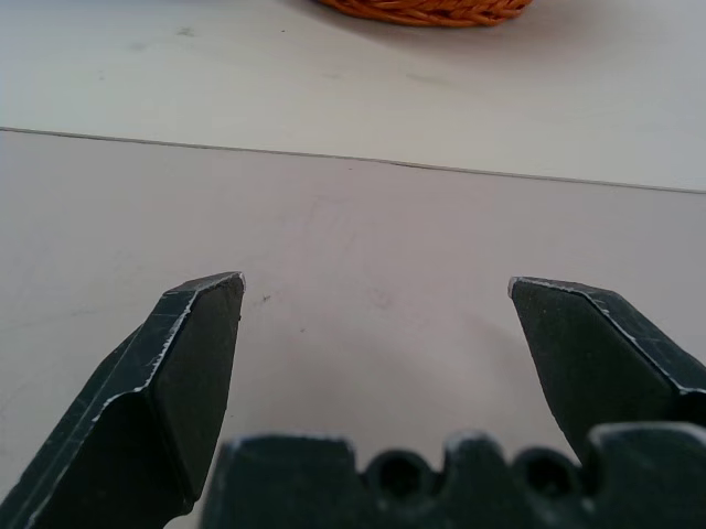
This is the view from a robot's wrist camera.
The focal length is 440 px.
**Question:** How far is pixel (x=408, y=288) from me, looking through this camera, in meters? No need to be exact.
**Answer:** 0.14 m.

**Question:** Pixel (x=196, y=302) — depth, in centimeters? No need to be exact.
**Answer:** 7 cm.

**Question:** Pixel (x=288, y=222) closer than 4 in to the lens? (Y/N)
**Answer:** N.

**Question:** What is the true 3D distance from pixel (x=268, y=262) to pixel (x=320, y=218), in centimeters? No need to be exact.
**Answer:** 3 cm.

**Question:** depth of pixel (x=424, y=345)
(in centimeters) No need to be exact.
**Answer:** 12 cm.

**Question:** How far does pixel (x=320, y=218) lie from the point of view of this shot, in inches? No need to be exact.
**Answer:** 6 in.

